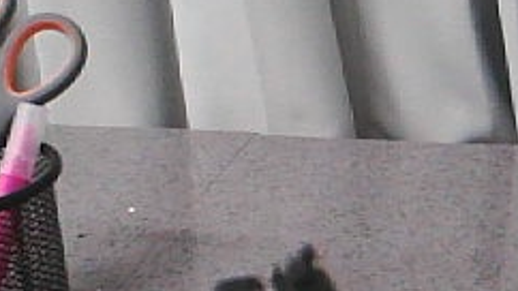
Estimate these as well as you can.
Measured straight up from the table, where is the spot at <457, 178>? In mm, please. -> 0 millimeters
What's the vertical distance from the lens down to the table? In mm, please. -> 269 millimeters
